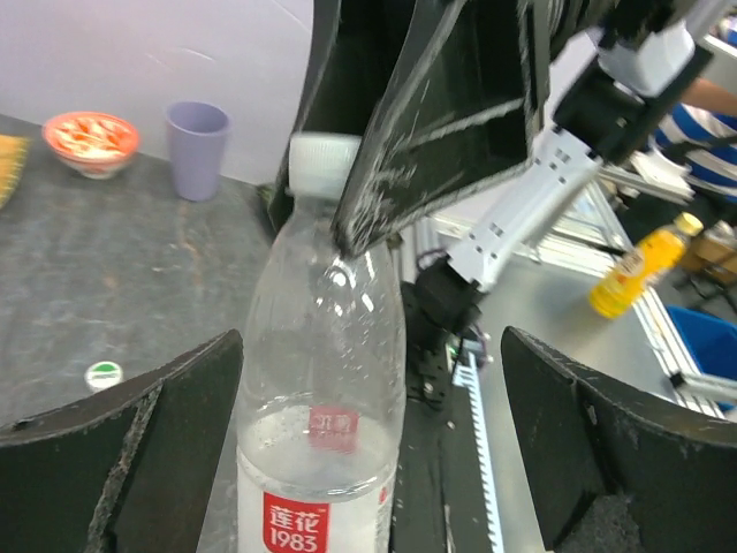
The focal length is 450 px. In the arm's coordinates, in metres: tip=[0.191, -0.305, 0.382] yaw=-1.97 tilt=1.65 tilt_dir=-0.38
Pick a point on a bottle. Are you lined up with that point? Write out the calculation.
Bottle: at (320, 394)
Spot straight below the gripper: (370, 334)
Offset right in the picture ≈ -0.013 m
Offset up in the picture ≈ -0.020 m
Picture right, in the arm's axes = (cos(yaw), sin(yaw)) = (cos(-1.97), sin(-1.97)) = (-0.389, -0.921)
Picture up, in the arm's axes = (-sin(yaw), cos(yaw)) = (0.921, -0.389)
Move = offset right × picture right + offset up × picture up = -0.013 × (-0.389, -0.921) + (-0.020) × (0.921, -0.389) = (-0.013, 0.020) m
Goal = tip + move = (0.191, -0.305) + (-0.013, 0.020) = (0.178, -0.285) m
Distance to move = √((-0.013)² + 0.020²) = 0.024 m
Lined up (within 0.02 m)? 0.024 ≥ 0.02, so no
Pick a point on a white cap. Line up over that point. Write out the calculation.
White cap: at (320, 156)
Spot straight below the gripper: (370, 334)
Offset right in the picture ≈ -0.027 m
Offset up in the picture ≈ 0.034 m
Picture right, in the arm's axes = (cos(yaw), sin(yaw)) = (cos(-1.97), sin(-1.97)) = (-0.389, -0.921)
Picture up, in the arm's axes = (-sin(yaw), cos(yaw)) = (0.921, -0.389)
Move = offset right × picture right + offset up × picture up = -0.027 × (-0.389, -0.921) + 0.034 × (0.921, -0.389) = (0.042, 0.012) m
Goal = tip + move = (0.191, -0.305) + (0.042, 0.012) = (0.233, -0.293) m
Distance to move = √(0.042² + 0.012²) = 0.044 m
Lined up before moving (within 0.02 m)? 0.044 ≥ 0.02, so no
